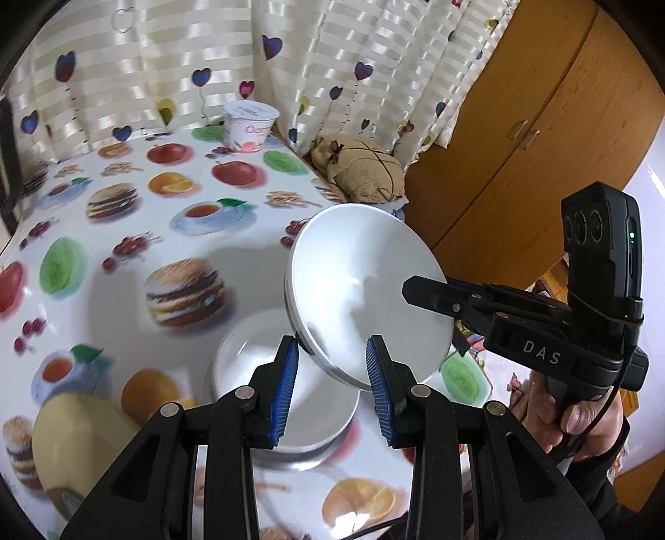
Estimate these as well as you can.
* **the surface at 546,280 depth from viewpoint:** 997 millimeters.
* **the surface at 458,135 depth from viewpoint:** 781 millimeters.
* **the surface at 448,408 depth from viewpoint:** 65 millimeters.
